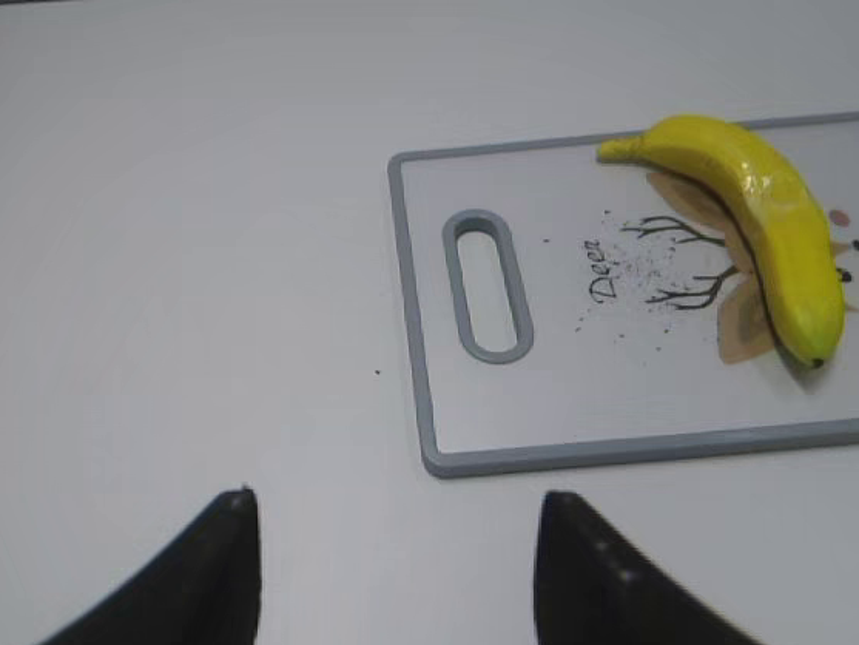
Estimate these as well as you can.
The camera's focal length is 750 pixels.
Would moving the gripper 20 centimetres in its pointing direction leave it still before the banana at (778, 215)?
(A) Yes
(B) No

(A)

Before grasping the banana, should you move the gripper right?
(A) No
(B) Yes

(B)

